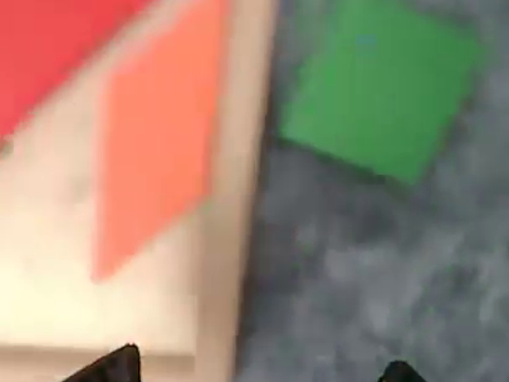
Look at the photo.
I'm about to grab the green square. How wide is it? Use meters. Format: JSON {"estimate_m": 0.036}
